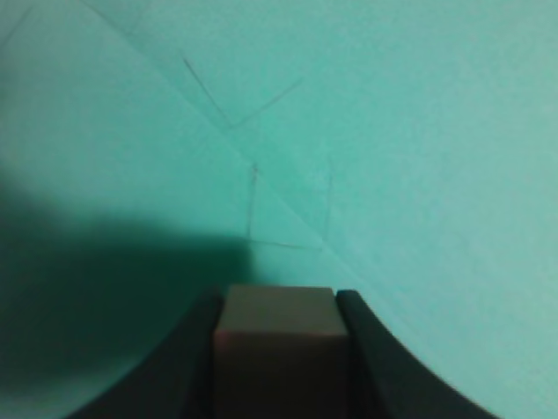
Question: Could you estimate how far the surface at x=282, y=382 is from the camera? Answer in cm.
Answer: about 9.4 cm

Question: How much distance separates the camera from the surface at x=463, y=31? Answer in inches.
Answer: about 5.9 in

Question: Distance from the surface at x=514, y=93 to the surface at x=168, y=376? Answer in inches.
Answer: about 5.9 in

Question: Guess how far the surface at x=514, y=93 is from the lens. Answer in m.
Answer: about 0.157 m

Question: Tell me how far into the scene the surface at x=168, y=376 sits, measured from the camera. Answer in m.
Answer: about 0.078 m

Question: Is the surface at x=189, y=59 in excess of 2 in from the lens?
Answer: yes

